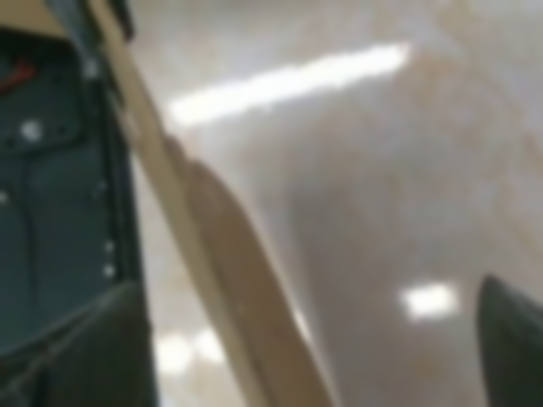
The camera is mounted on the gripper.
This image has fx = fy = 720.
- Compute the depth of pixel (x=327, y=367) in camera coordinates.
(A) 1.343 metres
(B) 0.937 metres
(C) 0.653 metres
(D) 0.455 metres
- (D) 0.455 metres
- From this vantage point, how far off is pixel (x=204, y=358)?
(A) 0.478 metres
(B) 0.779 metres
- (A) 0.478 metres
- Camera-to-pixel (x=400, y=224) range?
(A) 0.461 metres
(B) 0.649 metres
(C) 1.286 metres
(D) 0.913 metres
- (A) 0.461 metres
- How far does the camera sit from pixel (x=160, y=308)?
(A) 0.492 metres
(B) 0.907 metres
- (A) 0.492 metres
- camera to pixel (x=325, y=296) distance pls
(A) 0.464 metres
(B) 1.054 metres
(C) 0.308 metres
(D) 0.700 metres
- (A) 0.464 metres
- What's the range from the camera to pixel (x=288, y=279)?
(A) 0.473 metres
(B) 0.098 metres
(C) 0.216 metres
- (A) 0.473 metres
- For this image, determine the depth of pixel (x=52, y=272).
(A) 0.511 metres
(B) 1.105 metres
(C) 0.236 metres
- (A) 0.511 metres
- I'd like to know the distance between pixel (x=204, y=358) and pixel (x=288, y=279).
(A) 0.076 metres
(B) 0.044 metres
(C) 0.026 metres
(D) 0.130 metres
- (A) 0.076 metres
